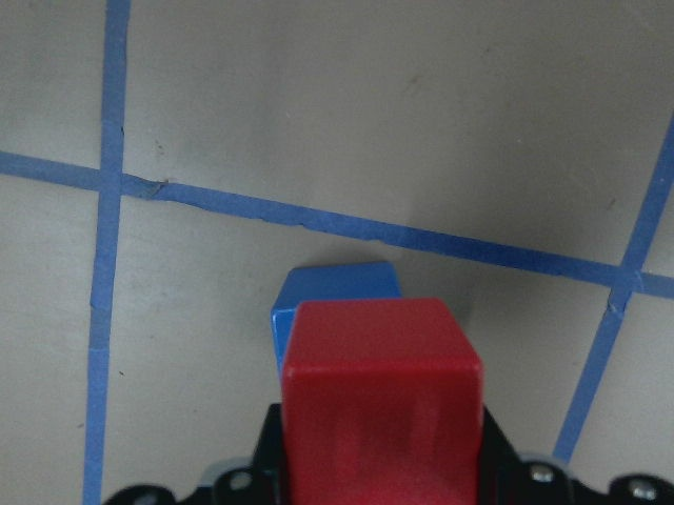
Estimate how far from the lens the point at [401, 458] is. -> Somewhere near 0.12 m.
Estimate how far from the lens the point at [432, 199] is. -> Somewhere near 0.22 m.
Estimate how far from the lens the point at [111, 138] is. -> Somewhere near 0.21 m.
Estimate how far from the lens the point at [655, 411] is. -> Somewhere near 0.24 m.
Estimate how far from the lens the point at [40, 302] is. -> Somewhere near 0.24 m.
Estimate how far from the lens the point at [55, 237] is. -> Somewhere near 0.23 m.
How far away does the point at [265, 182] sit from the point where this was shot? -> 0.22 m.
